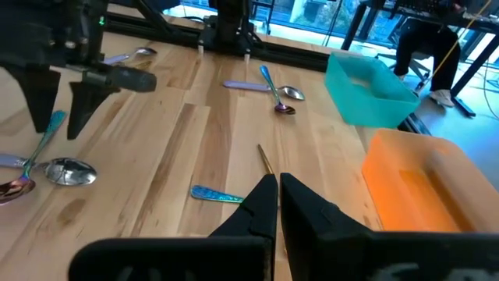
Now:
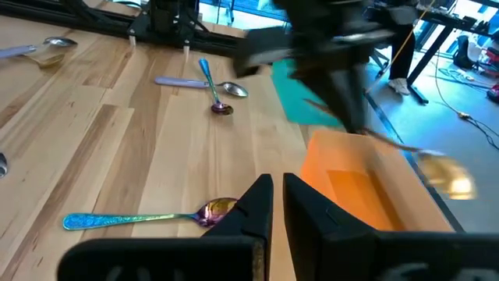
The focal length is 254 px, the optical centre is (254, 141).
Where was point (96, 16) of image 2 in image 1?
[171, 29]
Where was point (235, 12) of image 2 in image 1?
[271, 25]
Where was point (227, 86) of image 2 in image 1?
[286, 89]
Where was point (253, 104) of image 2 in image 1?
[310, 107]
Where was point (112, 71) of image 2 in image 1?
[188, 75]
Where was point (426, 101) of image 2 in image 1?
[473, 114]
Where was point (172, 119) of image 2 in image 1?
[242, 116]
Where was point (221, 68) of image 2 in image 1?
[279, 74]
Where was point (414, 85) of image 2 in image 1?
[458, 97]
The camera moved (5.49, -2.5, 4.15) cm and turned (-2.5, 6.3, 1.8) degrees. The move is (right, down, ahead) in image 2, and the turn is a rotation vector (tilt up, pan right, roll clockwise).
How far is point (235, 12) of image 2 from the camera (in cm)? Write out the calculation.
In image 1: (271, 25)
Lens distortion: small
Corrected for the turn = (271, 25) rotated by (2.5, -6.3, -1.8) degrees = (239, 11)
Parallax in x = 239 - 235 = 4 px, too small to triangulate
Estimated depth ≈ 322.1 cm
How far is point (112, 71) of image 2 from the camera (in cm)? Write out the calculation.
In image 1: (188, 75)
Lens distortion: small
Corrected for the turn = (188, 75) rotated by (2.5, -6.3, -1.8) degrees = (154, 63)
Parallax in x = 154 - 112 = 42 px
Pixels from centre = 154 - 254 = -100 px
Depth = (focal length * move right - pixels from centre * move ahead) / parallax = (254 * 5.49 - (-100) * 4.15) / 42 = (1394.46 - (-415)) / 42 = 1809.46 / 42 = 43.1 cm
